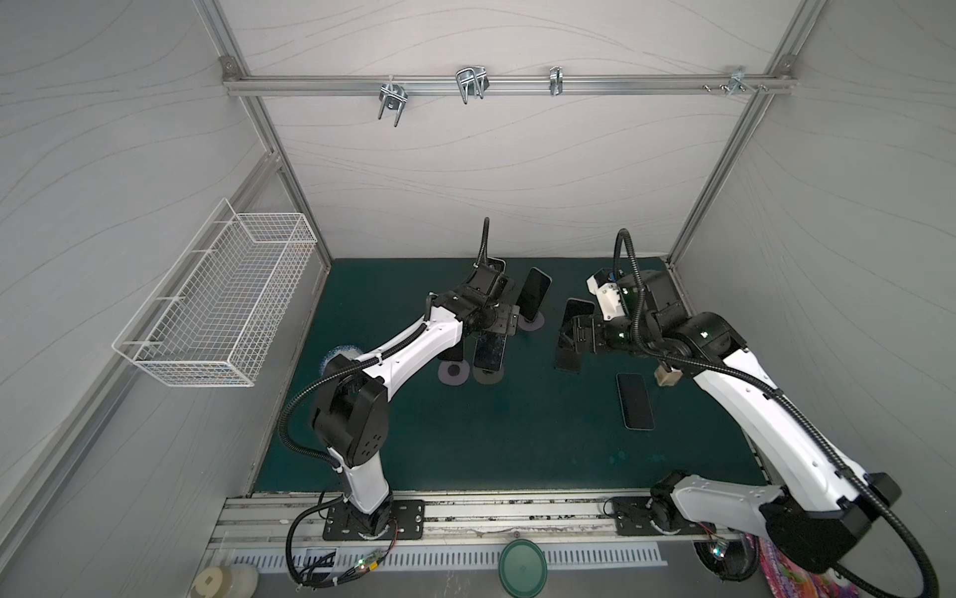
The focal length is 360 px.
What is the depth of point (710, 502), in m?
0.574
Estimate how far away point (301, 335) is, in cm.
110.4
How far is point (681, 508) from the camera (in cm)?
63.2
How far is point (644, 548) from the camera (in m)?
0.727
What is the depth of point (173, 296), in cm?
62.0
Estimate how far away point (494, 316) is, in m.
0.758
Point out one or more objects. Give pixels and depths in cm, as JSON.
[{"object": "grey round stand", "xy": [486, 376], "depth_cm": 97.0}, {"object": "centre cracked phone", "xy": [491, 355], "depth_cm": 91.6}, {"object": "grey round stand", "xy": [452, 372], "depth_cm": 98.1}, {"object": "white wire basket", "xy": [209, 321], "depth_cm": 68.9}, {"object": "aluminium base rail", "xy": [569, 520], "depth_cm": 76.4}, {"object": "black stand", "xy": [569, 359], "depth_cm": 101.6}]
